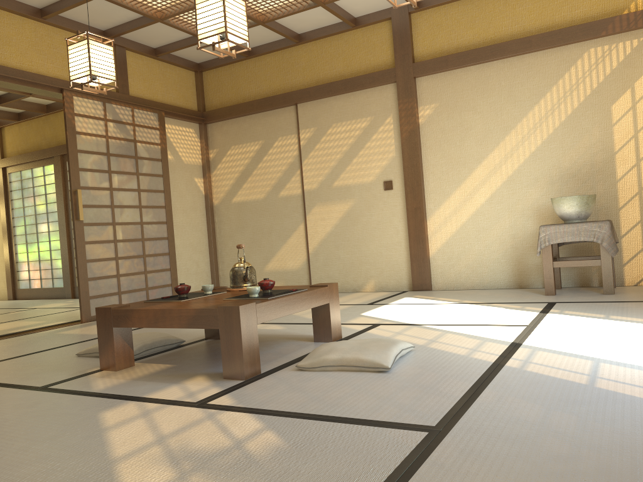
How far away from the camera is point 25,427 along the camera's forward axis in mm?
2145

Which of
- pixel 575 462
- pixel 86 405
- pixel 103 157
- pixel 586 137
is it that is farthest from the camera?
pixel 103 157

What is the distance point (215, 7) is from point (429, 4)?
3.14 m

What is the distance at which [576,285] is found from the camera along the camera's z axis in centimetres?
516

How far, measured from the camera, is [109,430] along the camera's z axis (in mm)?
2018

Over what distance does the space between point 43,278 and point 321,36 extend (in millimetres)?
6044

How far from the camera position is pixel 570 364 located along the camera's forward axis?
7.98ft

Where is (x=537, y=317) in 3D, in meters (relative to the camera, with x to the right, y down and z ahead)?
(1.43, 0.50, 3.68)

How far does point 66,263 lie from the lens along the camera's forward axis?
8.61m

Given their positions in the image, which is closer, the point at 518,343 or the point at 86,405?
the point at 86,405

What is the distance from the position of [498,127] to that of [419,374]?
3670mm

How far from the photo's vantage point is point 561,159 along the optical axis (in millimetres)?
5176

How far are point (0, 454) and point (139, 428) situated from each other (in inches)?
17.5

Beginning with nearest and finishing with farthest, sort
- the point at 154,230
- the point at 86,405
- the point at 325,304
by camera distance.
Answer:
the point at 86,405
the point at 325,304
the point at 154,230

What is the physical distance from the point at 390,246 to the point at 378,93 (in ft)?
5.47

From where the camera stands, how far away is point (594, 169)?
199 inches

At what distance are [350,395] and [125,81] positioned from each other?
200 inches

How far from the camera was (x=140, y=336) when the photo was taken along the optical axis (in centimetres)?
367

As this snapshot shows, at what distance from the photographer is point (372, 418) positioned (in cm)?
192

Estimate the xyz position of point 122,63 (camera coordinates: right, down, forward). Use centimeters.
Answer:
(-218, -194, 608)

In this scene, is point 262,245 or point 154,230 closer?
point 154,230

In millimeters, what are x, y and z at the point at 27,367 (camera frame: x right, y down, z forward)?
(-1758, 758, 3335)

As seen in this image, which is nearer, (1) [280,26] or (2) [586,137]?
(2) [586,137]
